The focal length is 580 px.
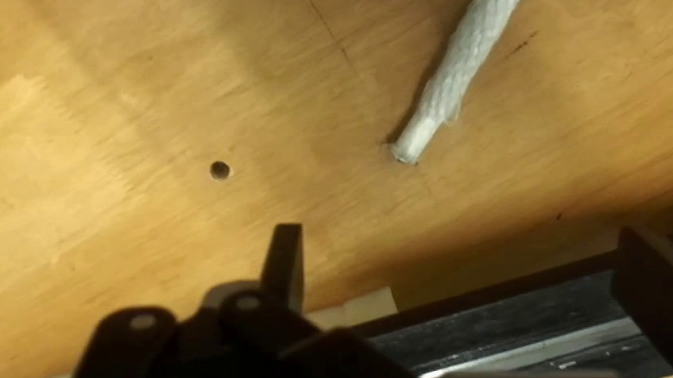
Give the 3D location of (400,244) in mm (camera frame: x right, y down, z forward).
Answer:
(33, 29, 300)

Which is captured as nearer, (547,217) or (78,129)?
(78,129)

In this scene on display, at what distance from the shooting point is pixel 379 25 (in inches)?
10.12

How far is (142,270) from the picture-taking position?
30.0 cm

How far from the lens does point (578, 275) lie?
25.1cm

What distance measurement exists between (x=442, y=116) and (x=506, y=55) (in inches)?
1.62

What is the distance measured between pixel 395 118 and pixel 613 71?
104 mm

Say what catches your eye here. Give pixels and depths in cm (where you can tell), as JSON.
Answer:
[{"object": "black track", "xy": [510, 322], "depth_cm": 25.6}, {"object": "rope", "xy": [485, 25]}, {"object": "table", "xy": [80, 211], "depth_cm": 28.6}]

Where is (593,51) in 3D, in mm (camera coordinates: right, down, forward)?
(119, -64, 265)

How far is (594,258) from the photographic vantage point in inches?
10.11

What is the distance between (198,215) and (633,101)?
21.8 cm

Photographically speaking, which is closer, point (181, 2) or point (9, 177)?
point (181, 2)

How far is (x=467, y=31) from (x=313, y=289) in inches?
5.96

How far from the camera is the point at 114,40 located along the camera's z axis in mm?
255

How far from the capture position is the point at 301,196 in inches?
11.32

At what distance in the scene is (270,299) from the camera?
0.117 meters

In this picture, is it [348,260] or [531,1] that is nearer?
[531,1]

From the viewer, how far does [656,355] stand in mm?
266
